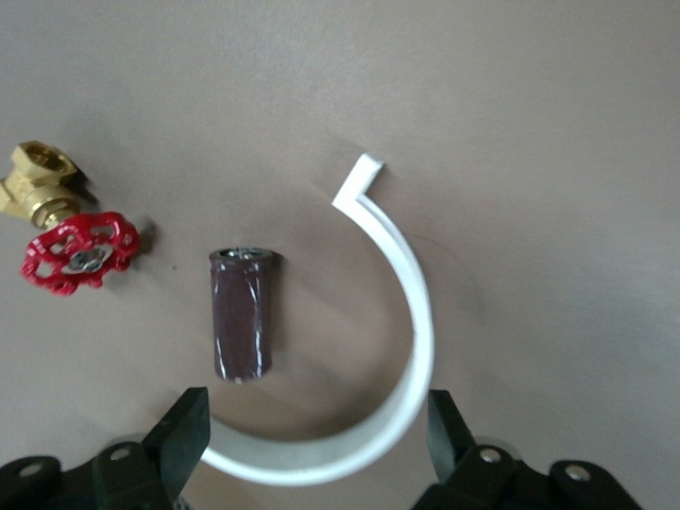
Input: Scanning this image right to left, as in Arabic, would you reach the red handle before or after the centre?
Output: after
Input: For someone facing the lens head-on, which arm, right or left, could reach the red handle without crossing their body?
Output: right
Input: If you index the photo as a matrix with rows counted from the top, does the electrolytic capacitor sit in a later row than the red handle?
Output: yes
